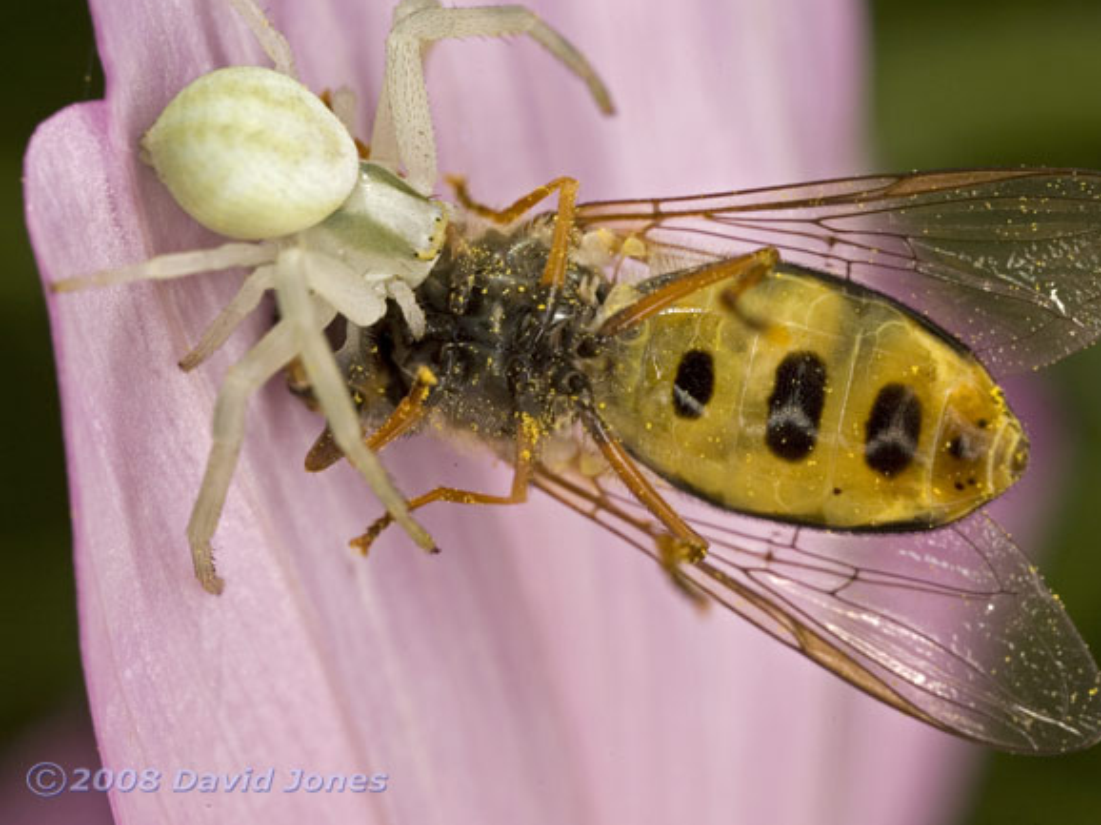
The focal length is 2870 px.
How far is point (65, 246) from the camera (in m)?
0.042
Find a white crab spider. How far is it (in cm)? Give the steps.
Pixel: (305, 212)
Endpoints: (208, 589), (402, 0)
Span in the image = √((402 - 208)² + (589 - 0)²) = 620 px
Real span ≈ 1.0 cm
Depth = focal length × real span / span in the image = 2870 × 1.0 / 620 = 4.6 cm
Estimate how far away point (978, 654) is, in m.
0.050
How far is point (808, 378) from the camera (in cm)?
4.7
